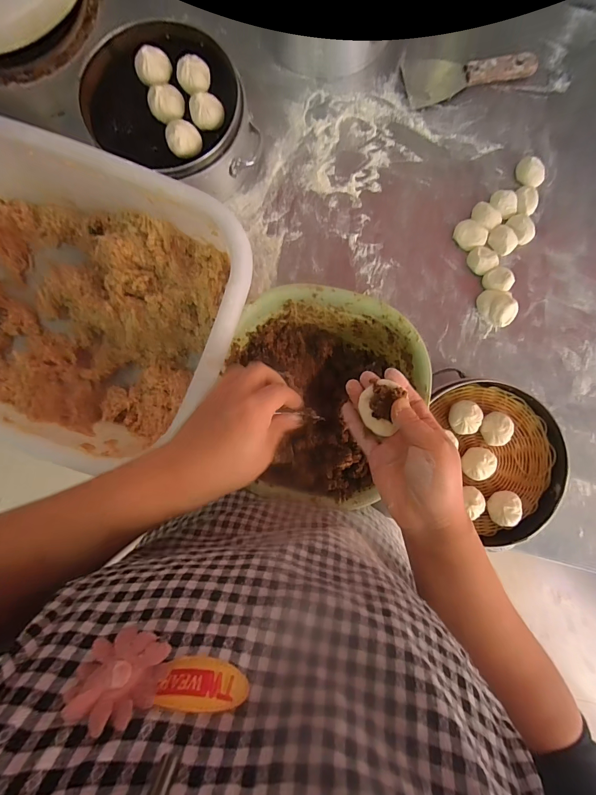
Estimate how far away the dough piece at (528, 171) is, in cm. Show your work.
Edges: (530, 155), (530, 187)
True span ≈ 4.5 cm
Span in pixels = 187 - 155 = 32 px
Focal length ≈ 360 px
Distance from the camera = focal length · true span / span in pixels = 360 · 4.5 / 32 = 50.6 cm
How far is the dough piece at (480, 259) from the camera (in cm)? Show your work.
Edges: (470, 270), (495, 252)
True span ≈ 4.3 cm
Span in pixels = √((495 - 470)² + (270 - 252)²) = 31 px
Distance from the camera = focal length · true span / span in pixels = 360 · 4.3 / 31 = 49.9 cm
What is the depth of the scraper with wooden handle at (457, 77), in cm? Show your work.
Edges: (401, 80), (537, 69)
True span ≈ 19.3 cm
Span in pixels = √((537 - 401)² + (80 - 69)²) = 136 px
Distance from the camera = focal length · true span / span in pixels = 360 · 19.3 / 136 = 51.1 cm
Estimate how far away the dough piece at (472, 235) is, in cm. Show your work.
Edges: (452, 235), (488, 235)
True span ≈ 5.0 cm
Span in pixels = 488 - 452 = 36 px
Distance from the camera = focal length · true span / span in pixels = 360 · 5.0 / 36 = 50.0 cm
